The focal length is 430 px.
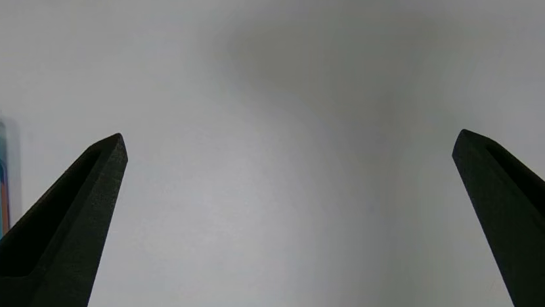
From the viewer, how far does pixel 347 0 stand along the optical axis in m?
0.257

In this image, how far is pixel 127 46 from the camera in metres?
0.260

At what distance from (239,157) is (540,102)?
187 millimetres

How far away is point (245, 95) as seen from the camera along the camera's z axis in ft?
0.869

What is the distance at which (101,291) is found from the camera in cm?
28.2

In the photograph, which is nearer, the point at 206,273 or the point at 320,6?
the point at 320,6

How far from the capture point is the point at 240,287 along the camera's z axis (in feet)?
0.922

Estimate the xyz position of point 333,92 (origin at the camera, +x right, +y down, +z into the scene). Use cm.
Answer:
(3.7, -3.7, 26.5)

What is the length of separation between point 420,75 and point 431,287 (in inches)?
5.37

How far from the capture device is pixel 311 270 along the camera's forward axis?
0.279 metres

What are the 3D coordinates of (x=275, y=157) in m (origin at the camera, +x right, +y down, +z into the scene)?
(0.002, 0.003, 0.270)

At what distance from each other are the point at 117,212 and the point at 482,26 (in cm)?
25.4

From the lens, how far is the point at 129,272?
280mm

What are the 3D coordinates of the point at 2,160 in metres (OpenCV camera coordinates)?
(-0.176, 0.005, 0.271)

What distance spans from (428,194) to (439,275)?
54mm

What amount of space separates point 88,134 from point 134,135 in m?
0.030

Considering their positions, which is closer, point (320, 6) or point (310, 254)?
point (320, 6)

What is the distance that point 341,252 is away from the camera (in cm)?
27.8

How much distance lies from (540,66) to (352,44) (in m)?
0.114

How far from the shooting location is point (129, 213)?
0.275 meters
